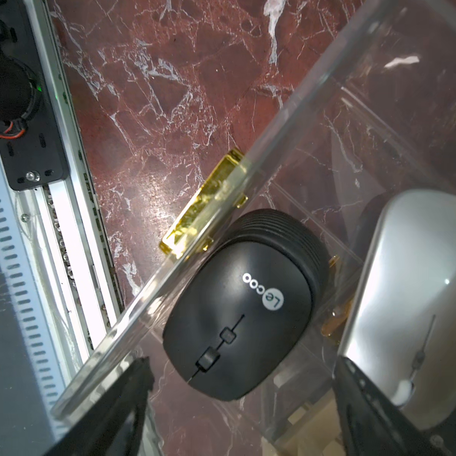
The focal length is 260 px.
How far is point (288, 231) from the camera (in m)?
0.12
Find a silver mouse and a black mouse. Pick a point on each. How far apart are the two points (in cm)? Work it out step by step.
Silver mouse: pixel (420, 325), depth: about 11.2 cm
Black mouse: pixel (237, 322), depth: about 11.7 cm
Gap in the image plane: about 8.0 cm
Depth gap = 11.7 - 11.2 = 0.5 cm
Straight-line distance = sqrt(gap in the image plane^2 + depth gap^2) = sqrt(8.0^2 + 0.5^2) = 8.0 cm
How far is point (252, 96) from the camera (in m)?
0.29
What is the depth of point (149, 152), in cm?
30.2
